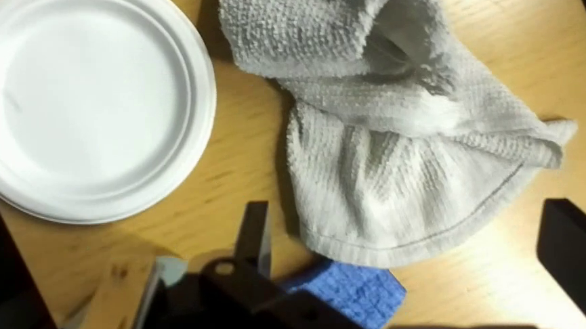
I'd like the distance from the camera to the spot at x=543, y=30. (Unit: centimeters) Answer in a sentence.
The spot at x=543, y=30 lies at roughly 37.6 centimeters from the camera.

How far off is the white plate at x=89, y=98 from whoever took this picture in centimeters? Answer in a sentence.
From where the picture was taken, the white plate at x=89, y=98 is about 35.1 centimeters away.

Using depth, how far is the white plate at x=89, y=98 from the spot at x=322, y=51 in centimeters? Answer in a sentence.
The actual distance between the white plate at x=89, y=98 and the spot at x=322, y=51 is close to 17.3 centimeters.

How distant is the spot at x=166, y=56 from the spot at x=399, y=73 in centimeters? Answer in a sentence.
Measured point to point, the spot at x=399, y=73 and the spot at x=166, y=56 are 16.2 centimeters apart.

Depth of the spot at x=166, y=56 from the viewer in centimeters? Answer in a sentence.
The distance between the camera and the spot at x=166, y=56 comes out to 35.4 centimeters.

